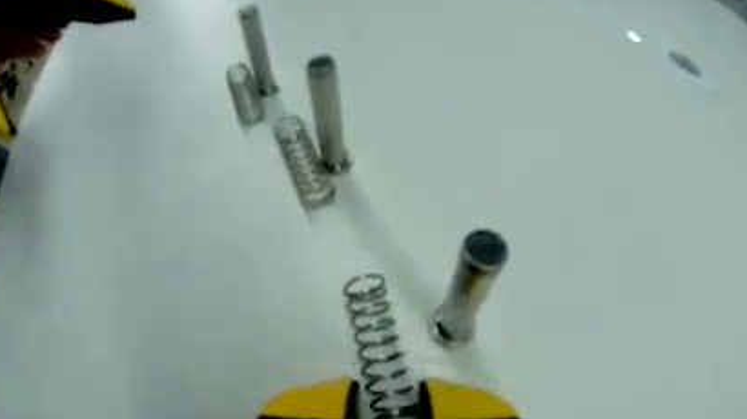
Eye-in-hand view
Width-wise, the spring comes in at 1.6 cm.
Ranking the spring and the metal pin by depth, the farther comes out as the spring.
